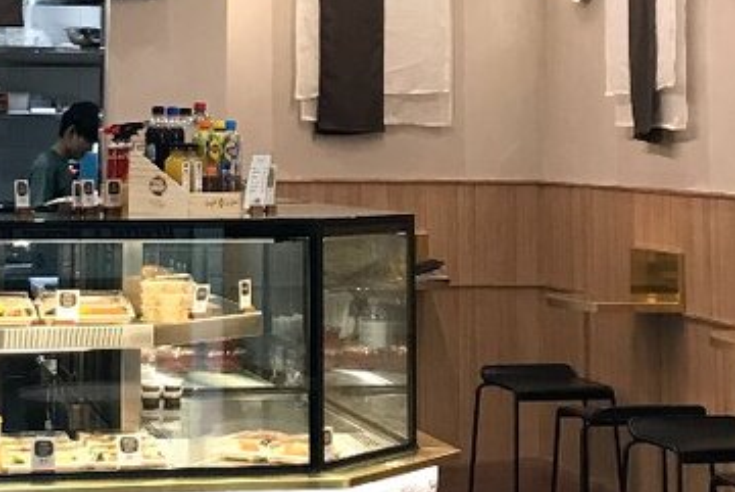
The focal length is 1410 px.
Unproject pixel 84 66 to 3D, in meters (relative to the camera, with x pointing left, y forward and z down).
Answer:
(1.37, 6.75, -0.87)

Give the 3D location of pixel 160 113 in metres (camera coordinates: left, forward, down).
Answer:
(0.61, 4.11, -0.39)

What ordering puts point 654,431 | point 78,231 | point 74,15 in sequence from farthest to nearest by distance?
1. point 74,15
2. point 654,431
3. point 78,231

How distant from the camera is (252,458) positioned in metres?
3.75

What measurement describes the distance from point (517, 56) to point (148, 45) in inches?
84.8

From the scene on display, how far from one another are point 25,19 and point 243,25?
4.05 ft

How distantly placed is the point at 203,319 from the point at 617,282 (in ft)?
11.7

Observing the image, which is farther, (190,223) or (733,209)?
(733,209)

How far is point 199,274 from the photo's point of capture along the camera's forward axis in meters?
3.82

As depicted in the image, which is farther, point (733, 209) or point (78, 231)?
point (733, 209)

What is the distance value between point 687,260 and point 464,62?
1.80m

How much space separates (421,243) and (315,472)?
3.74 meters

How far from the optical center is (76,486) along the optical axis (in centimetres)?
358

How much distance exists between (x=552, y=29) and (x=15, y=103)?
112 inches

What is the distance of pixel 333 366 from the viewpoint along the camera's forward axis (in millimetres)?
3854

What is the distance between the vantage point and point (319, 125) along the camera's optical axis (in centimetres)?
724

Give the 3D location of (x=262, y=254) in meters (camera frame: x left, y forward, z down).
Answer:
(0.29, 3.86, 0.02)

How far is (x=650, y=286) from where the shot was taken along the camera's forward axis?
6.64m

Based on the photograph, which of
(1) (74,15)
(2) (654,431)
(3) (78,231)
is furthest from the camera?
(1) (74,15)

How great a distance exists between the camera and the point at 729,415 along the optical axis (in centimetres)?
604

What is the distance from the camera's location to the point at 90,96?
6.77 m

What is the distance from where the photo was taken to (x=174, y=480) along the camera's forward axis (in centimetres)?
364
